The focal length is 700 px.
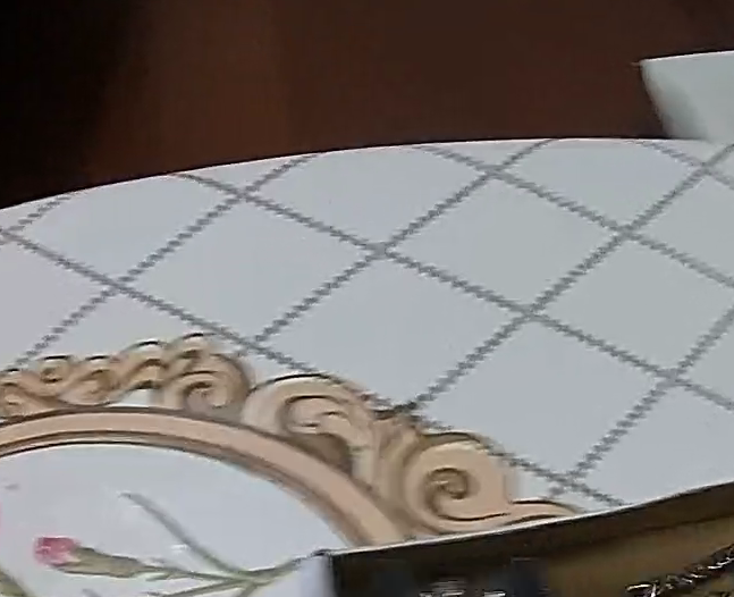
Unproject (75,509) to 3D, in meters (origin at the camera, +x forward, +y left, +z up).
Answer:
(0.228, 0.107, -0.072)

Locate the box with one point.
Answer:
[610, 536]

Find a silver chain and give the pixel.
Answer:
[724, 576]

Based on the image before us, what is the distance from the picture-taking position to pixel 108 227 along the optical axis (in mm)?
280

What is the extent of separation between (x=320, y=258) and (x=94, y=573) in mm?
146

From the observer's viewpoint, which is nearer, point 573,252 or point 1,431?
point 1,431

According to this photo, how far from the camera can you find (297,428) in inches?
9.56

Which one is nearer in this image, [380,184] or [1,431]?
[1,431]

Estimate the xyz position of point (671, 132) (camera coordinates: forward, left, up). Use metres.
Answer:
(0.665, -0.310, 0.182)

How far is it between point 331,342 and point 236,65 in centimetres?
77.1

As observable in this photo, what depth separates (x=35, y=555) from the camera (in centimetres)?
21.9

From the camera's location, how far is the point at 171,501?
23.0cm

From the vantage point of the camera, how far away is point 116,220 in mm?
281

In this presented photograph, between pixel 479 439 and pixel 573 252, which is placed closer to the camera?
pixel 479 439

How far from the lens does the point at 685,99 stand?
0.65m

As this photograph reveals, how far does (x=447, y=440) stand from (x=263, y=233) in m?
0.11

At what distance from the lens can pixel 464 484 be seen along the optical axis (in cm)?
23.5

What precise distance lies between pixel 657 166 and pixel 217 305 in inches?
8.10

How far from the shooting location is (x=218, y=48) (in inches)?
37.10
